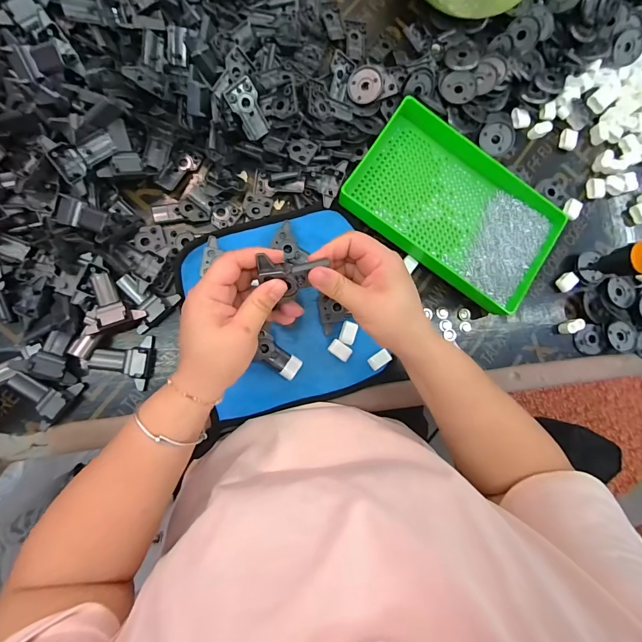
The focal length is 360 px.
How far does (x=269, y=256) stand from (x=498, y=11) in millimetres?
461

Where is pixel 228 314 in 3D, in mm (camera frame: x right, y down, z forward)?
(-70, -5, 276)

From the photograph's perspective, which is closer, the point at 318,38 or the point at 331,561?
the point at 331,561

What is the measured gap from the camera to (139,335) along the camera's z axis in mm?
399

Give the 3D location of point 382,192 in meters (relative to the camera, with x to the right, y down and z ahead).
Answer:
(0.074, -0.155, 0.438)

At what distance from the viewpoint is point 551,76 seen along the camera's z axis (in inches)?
18.55

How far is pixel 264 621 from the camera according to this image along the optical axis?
20.0 centimetres

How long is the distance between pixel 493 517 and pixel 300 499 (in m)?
0.141

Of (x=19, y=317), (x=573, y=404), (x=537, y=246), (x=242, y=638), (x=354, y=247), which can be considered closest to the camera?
(x=242, y=638)

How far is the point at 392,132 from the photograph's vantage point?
0.445m

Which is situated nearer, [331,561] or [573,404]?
[331,561]

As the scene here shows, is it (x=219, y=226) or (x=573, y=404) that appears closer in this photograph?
(x=219, y=226)

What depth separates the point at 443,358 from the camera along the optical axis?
308 millimetres

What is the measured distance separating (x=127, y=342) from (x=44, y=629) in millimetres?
245

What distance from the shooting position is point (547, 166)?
19.15 inches

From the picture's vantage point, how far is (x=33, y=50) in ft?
1.134

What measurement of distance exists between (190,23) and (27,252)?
294mm

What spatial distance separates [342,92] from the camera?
0.451 meters

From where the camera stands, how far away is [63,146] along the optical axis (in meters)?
0.352

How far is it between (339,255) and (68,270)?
28.8 centimetres

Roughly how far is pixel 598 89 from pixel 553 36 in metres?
0.094

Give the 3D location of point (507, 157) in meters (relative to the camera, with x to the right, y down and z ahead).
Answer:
(0.248, -0.216, 0.481)

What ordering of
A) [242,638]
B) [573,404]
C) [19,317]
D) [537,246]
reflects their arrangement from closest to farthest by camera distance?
[242,638] → [19,317] → [537,246] → [573,404]
